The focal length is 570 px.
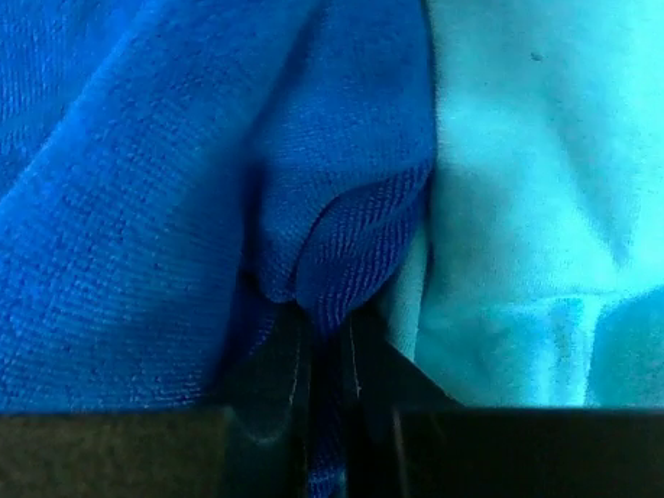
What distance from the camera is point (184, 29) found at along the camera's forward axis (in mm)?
123

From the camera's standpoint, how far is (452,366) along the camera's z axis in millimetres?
131

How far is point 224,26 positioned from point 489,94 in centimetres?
6.3

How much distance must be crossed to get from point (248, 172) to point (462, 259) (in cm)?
5.4

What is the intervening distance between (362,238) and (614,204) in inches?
2.16

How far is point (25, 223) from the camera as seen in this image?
114 mm

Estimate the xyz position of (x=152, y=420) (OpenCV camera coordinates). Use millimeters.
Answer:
(-11, 11, 37)

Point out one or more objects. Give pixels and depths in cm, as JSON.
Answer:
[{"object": "turquoise cloth", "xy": [590, 161], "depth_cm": 12.2}, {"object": "blue cloth", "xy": [128, 161], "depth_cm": 11.8}]

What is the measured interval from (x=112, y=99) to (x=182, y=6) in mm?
27

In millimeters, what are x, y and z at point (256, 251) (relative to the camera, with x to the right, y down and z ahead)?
(-17, 0, 131)

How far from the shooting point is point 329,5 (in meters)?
0.14

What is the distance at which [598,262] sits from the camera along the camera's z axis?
123 mm

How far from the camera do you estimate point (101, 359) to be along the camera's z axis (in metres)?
0.12

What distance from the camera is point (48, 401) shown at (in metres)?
0.11

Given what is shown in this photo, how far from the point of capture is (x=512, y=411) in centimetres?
3.5
